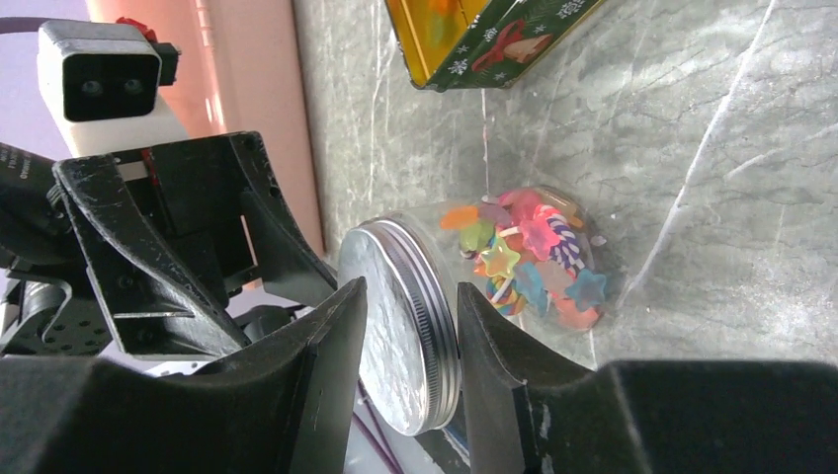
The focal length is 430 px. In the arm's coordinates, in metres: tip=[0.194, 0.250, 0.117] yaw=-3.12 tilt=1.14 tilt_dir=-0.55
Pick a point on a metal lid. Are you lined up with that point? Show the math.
Metal lid: at (408, 355)
Spot straight below the gripper: (410, 288)
Gap right in the picture ≈ 0.010 m
Gap up in the picture ≈ -0.020 m
Picture right, in the arm's axes = (cos(yaw), sin(yaw)) = (cos(-3.12), sin(-3.12)) = (-1.000, -0.022)
Picture up, in the arm's axes = (-sin(yaw), cos(yaw)) = (0.022, -1.000)
Move = gap right · picture right + gap up · picture up = 0.010 · (-1.000, -0.022) + (-0.020) · (0.022, -1.000) = (-0.010, 0.020) m
Target = tip + move = (0.194, 0.250) + (-0.010, 0.020) = (0.184, 0.270) m
Length of the move = √((-0.010)² + 0.020²) = 0.022 m
Lined up (within 0.02 m)? 0.022 ≥ 0.02, so no
